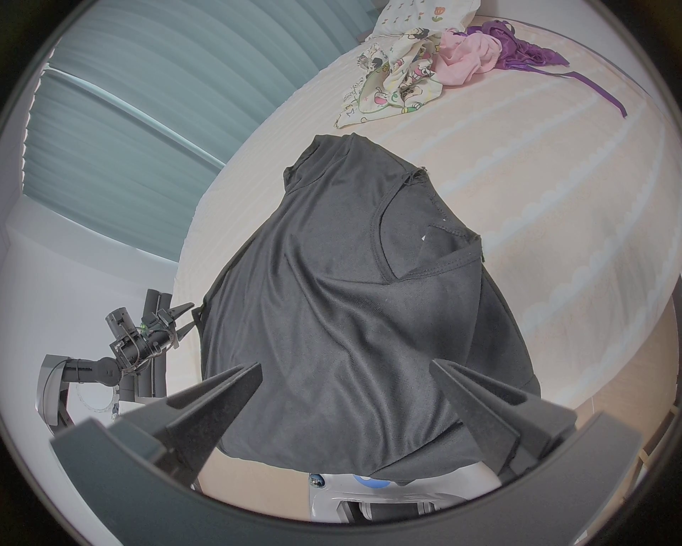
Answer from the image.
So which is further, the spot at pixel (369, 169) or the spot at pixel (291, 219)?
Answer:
Looks like the spot at pixel (291, 219).
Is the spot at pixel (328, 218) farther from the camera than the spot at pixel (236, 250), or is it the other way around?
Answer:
The spot at pixel (236, 250), it's more distant.
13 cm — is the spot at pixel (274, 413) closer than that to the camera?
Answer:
No.
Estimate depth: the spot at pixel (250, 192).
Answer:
Roughly 49.1 cm from the viewpoint.
